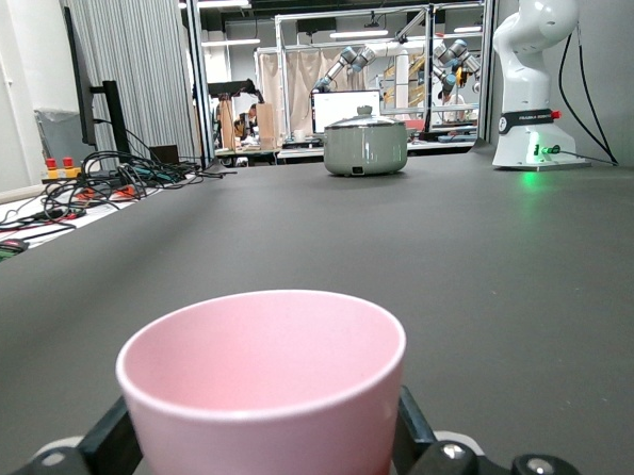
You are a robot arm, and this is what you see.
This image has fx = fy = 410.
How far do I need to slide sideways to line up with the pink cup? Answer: 0.2 centimetres left
